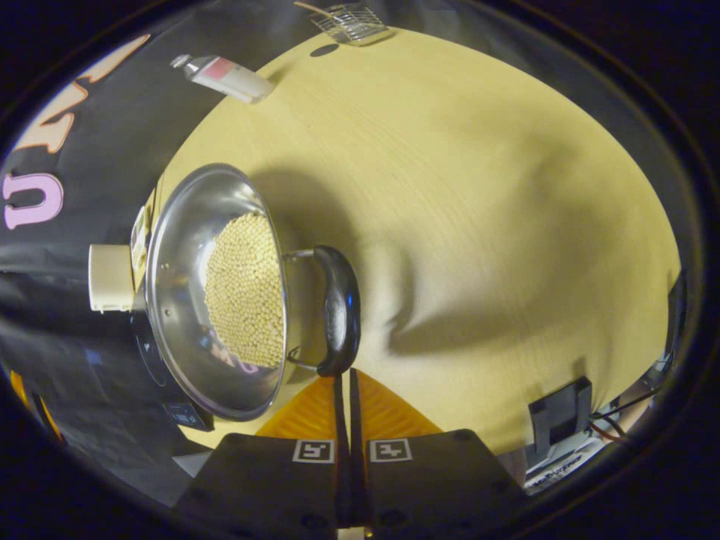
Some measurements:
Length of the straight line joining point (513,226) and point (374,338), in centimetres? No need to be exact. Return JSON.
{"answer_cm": 15}

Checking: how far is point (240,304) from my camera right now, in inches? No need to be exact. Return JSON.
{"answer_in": 10}

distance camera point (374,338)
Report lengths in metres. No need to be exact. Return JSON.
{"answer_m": 0.19}

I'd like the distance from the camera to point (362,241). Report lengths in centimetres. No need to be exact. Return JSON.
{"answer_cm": 20}

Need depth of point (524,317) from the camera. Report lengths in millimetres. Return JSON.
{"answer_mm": 140}

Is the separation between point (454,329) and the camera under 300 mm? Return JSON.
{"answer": true}

